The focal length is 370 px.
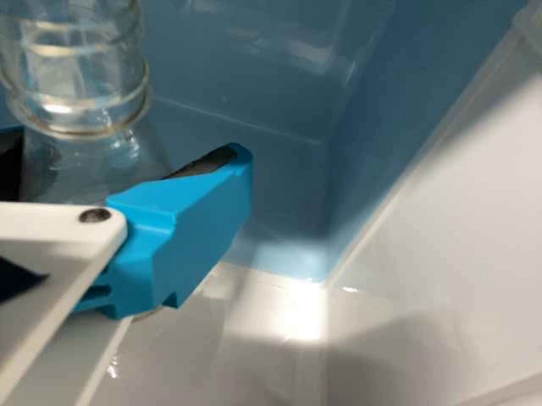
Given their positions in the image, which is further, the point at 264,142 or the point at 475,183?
the point at 264,142

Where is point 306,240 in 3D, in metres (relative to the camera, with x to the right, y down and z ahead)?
(0.024, 0.023, 0.228)

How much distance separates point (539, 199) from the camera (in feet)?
0.28

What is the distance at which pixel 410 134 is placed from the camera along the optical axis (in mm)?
159

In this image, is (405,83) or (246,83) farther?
(246,83)

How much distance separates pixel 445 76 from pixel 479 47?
1.9 centimetres

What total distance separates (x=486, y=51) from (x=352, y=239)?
10.2cm

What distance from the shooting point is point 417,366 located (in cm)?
11.7

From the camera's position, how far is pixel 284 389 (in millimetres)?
176

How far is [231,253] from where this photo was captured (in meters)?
0.21

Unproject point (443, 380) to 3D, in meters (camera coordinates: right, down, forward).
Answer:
(0.049, 0.049, 0.104)

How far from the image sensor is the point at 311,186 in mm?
258

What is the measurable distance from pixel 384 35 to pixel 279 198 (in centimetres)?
11.8

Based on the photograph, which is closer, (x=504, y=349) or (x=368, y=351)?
(x=504, y=349)

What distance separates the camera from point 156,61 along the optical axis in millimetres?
256

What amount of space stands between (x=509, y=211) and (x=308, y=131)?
0.20 m

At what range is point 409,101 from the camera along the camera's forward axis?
168 millimetres
